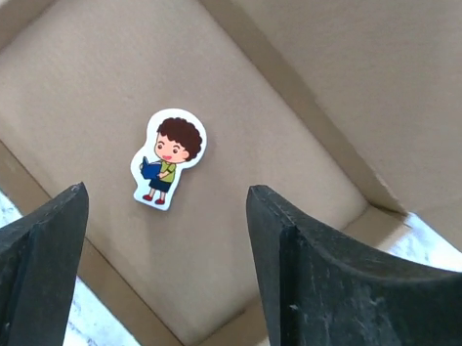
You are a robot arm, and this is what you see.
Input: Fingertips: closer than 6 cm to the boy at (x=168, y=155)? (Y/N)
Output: Y
